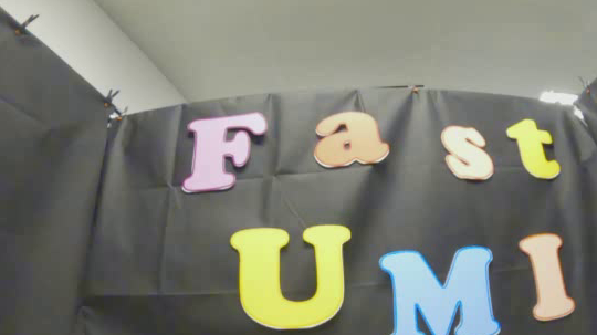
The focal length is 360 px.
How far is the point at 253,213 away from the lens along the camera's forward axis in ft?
3.560

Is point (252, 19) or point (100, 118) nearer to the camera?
point (100, 118)

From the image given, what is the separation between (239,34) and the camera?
9.379 feet

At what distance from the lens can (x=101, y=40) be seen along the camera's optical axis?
251.4 centimetres

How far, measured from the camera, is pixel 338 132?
4.245 ft

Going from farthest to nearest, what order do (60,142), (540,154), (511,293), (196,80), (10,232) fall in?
(196,80) → (540,154) → (60,142) → (511,293) → (10,232)

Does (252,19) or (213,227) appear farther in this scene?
(252,19)

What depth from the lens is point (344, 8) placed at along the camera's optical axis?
8.292 ft

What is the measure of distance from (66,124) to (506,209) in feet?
5.301

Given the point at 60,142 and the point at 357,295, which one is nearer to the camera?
the point at 357,295

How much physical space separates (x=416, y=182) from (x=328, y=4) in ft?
6.789

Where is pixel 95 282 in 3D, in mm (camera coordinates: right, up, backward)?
(-669, -383, -959)

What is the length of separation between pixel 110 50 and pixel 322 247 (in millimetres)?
2732

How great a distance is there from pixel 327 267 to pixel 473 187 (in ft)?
2.011

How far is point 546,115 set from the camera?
1379 mm

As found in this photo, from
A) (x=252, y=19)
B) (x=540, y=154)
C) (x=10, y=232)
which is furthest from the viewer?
(x=252, y=19)

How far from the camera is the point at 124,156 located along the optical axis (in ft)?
4.252

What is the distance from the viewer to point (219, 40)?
2916 mm

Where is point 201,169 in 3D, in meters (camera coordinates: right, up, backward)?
(-0.335, 0.001, -1.207)

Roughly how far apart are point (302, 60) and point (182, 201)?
227.2 centimetres

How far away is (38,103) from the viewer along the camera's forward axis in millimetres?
980

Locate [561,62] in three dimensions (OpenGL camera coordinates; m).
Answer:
(2.195, 1.234, -2.339)

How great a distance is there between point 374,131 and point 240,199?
0.564 meters
